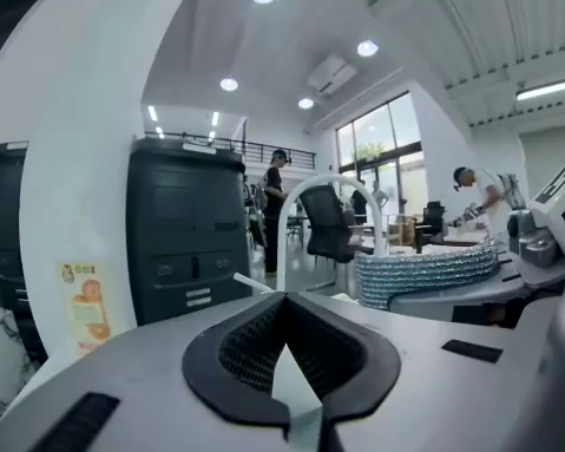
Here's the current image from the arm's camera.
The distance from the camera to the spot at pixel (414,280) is 4.9 inches.
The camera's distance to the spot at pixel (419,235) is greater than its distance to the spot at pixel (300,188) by 30.1 inches.
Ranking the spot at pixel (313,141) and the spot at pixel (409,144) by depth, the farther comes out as the spot at pixel (313,141).
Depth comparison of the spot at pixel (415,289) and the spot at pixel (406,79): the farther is the spot at pixel (406,79).
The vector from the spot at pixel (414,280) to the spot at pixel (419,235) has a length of 51.2 inches.
